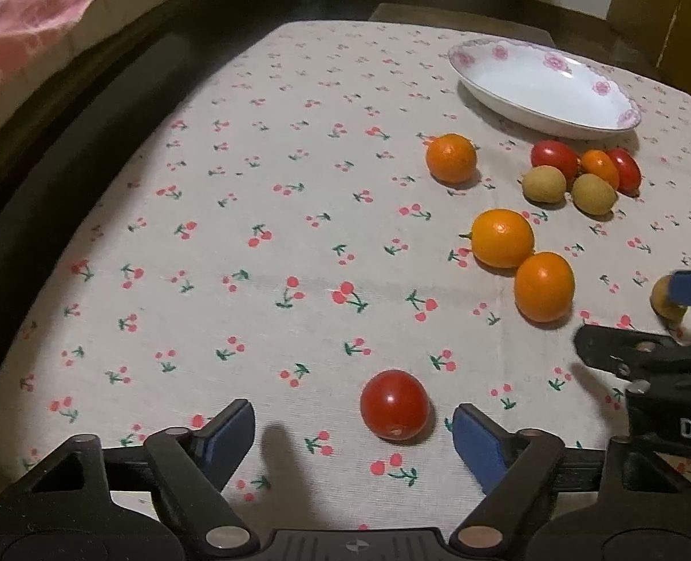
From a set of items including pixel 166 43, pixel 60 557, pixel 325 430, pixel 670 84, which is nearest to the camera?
pixel 60 557

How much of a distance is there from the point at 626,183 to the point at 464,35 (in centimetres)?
31.1

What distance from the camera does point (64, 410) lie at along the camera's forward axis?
0.575ft

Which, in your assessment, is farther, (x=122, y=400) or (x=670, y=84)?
(x=670, y=84)

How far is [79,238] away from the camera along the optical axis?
0.247 metres

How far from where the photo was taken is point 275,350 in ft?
0.663

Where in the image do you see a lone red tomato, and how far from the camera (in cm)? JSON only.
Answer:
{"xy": [395, 405], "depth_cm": 16.2}

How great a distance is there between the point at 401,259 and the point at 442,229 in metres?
0.038

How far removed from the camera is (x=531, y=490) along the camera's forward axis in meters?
0.069

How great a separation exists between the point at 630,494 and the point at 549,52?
471 millimetres

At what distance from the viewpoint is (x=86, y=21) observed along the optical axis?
9.41 inches

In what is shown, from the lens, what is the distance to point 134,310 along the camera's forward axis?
0.214m

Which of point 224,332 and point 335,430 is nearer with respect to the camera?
point 335,430

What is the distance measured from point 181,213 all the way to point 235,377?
0.124m

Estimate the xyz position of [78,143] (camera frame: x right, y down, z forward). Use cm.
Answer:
(-19.9, -10.6, 26.3)

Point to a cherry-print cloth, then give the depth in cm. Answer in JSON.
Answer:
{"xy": [244, 247], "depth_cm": 24.3}

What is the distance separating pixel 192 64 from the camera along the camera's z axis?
0.428 m

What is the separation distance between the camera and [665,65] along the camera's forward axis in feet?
2.886

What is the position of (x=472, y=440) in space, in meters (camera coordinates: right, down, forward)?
(0.041, 0.051, 0.127)
